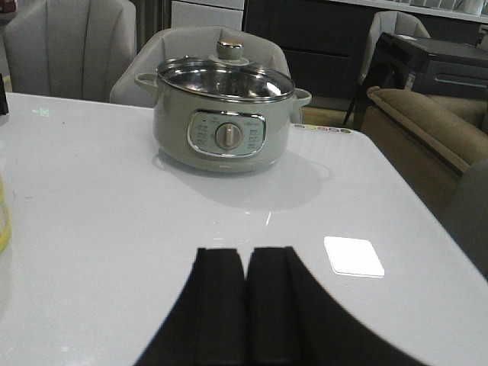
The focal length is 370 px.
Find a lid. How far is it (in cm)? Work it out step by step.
Position in the image: (252, 81)
Opposite edges: (158, 74), (293, 86)
Size in pixels = √((293 − 158)² + (86 − 74)²) = 136 px
Physical size ≈ 23.0 cm
Depth = focal length × physical size / size in pixels = 370 × 23.0 / 136 = 62.6 cm
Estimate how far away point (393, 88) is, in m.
1.93
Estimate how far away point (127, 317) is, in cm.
36.8
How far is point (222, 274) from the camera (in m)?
0.10
